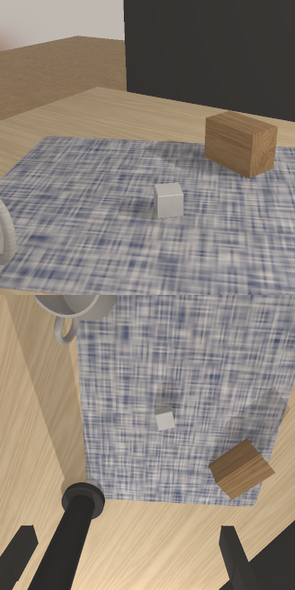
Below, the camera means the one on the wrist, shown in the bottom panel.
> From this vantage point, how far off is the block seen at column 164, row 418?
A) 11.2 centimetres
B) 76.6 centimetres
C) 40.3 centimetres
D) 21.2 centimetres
C
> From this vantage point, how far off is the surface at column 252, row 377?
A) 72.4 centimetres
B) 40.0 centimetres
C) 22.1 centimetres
B
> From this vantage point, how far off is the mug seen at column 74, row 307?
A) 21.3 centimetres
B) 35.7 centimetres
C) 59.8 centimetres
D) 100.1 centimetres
B
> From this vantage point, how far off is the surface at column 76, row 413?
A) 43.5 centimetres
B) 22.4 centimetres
A
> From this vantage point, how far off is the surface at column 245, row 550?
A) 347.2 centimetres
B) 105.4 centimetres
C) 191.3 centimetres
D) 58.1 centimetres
D
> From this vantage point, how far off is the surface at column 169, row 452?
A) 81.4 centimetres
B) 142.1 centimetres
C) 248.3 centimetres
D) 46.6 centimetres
D
